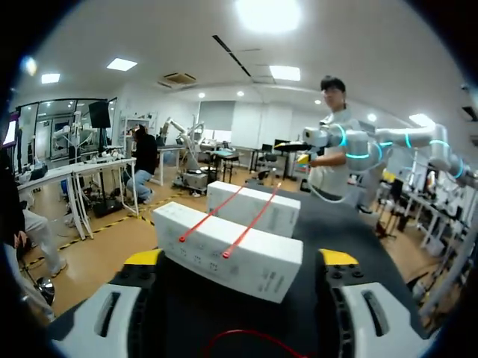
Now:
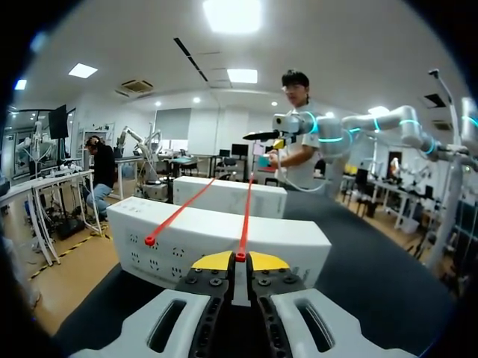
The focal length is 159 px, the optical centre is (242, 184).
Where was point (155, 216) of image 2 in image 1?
[188, 221]
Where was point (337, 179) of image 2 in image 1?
[372, 187]
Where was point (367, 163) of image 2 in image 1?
[406, 173]
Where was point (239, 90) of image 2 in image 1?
[282, 87]
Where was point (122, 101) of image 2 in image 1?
[165, 92]
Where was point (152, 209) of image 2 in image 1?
[187, 215]
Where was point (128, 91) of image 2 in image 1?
[171, 82]
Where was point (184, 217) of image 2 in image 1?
[208, 224]
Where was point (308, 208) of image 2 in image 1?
[326, 219]
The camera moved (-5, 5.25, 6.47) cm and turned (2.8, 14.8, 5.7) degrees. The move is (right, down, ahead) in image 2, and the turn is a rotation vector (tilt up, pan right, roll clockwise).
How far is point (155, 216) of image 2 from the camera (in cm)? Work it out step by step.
In image 1: (188, 221)
Lens distortion: too large to triangulate
Estimated depth ≈ 16.1 cm
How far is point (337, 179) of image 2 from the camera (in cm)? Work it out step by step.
In image 1: (372, 187)
Lens distortion: too large to triangulate
Estimated depth ≈ 240.9 cm
